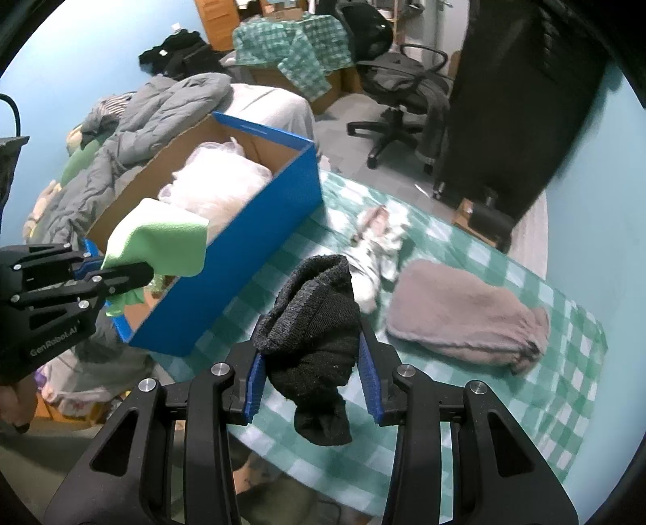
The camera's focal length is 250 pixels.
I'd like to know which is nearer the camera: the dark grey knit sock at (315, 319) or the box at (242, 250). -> The dark grey knit sock sits closer.
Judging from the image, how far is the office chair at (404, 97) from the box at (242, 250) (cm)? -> Estimated: 101.8 cm.
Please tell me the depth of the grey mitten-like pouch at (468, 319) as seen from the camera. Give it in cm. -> Roughly 23.1 cm from the viewpoint.
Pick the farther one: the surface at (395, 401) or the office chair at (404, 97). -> That would be the office chair at (404, 97).
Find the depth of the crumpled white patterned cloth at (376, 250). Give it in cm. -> That's 27.4 cm.
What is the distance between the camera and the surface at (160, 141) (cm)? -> The surface at (160, 141) sits about 77.1 cm away.
